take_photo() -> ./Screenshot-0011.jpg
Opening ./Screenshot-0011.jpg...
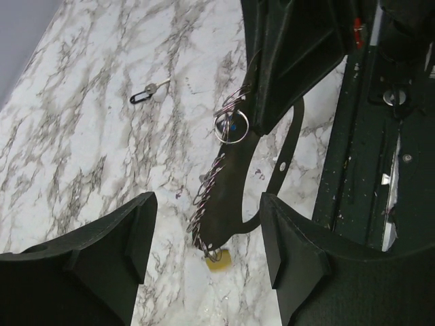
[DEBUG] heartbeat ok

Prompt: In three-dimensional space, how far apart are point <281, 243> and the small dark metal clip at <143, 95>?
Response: 0.480 m

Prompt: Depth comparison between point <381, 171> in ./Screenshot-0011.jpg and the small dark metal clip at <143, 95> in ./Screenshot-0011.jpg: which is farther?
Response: The small dark metal clip at <143, 95> in ./Screenshot-0011.jpg

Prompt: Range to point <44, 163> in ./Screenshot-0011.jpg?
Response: 0.526 m

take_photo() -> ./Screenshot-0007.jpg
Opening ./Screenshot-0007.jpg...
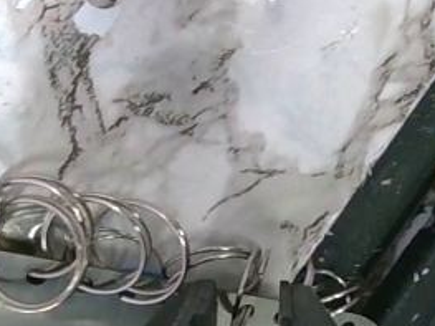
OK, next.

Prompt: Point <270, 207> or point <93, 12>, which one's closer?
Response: Point <93, 12>

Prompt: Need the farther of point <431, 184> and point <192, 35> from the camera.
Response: Point <431, 184>

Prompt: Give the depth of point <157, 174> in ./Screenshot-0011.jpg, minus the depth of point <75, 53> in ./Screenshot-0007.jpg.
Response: 0.324 m

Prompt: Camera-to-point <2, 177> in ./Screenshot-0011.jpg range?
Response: 0.540 m

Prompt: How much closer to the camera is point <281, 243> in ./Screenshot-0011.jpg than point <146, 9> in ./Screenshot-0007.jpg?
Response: 0.029 m

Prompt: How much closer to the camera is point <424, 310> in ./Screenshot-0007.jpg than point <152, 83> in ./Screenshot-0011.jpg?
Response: 0.349 m

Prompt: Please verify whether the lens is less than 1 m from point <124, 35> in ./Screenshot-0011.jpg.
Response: Yes

